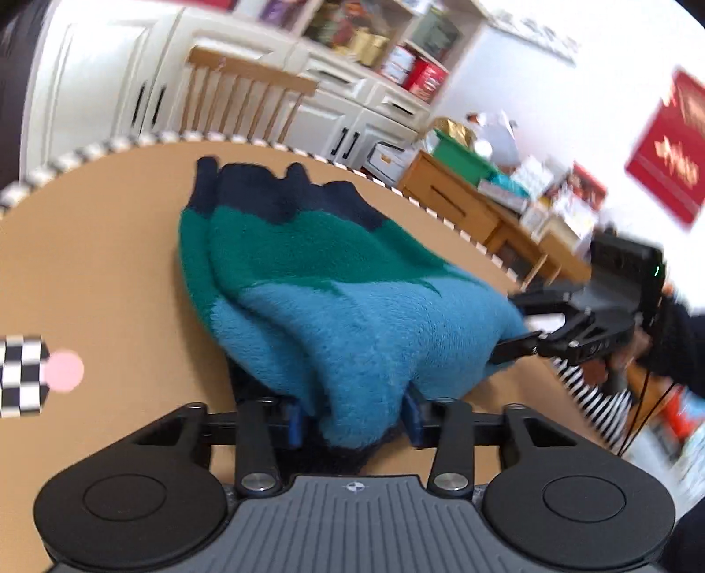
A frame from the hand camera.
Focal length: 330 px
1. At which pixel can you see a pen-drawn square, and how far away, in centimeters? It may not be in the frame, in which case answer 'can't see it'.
can't see it
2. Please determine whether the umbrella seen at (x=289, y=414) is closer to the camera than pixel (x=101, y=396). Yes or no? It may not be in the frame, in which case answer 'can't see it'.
can't see it
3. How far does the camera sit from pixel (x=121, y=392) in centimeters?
11.5 centimetres
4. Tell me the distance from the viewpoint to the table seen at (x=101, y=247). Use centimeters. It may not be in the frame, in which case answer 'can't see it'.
16.2 centimetres
